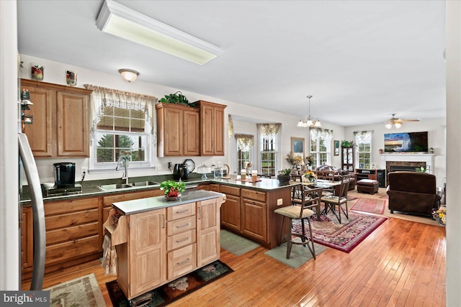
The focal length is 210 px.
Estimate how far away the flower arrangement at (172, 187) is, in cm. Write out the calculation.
Opposite edges: (159, 188), (185, 187)
Real size ≈ 28.8 cm
Apparent size = √((185 − 159)² + (188 − 187)²) = 26 px
Distance from the camera = focal length × real size / apparent size = 210 × 28.8 / 26 = 232.6 cm
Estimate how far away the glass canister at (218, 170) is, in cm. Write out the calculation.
Opposite edges: (217, 162), (218, 178)
Real size ≈ 33.9 cm
Apparent size = √((218 − 217)² + (178 − 162)²) = 16 px
Distance from the camera = focal length × real size / apparent size = 210 × 33.9 / 16 = 444.9 cm
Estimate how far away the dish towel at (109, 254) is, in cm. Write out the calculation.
Opposite edges: (108, 235), (108, 275)
Real size ≈ 37.1 cm
Apparent size = 275 − 235 = 40 px
Distance from the camera = focal length × real size / apparent size = 210 × 37.1 / 40 = 194.8 cm
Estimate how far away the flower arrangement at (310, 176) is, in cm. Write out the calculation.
Opposite edges: (302, 177), (316, 176)
Real size ≈ 32.5 cm
Apparent size = √((316 − 302)² + (177 − 176)²) = 14 px
Distance from the camera = focal length × real size / apparent size = 210 × 32.5 / 14 = 487.5 cm
